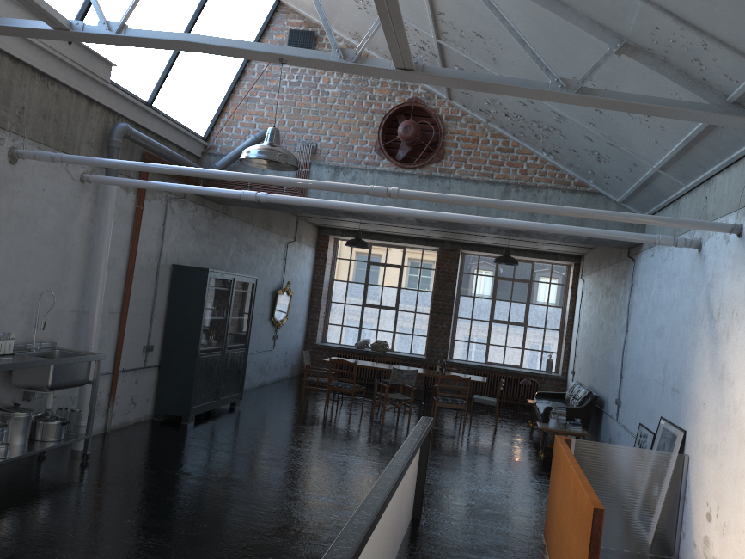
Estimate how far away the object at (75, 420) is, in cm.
824.8
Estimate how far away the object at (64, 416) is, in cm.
826.6
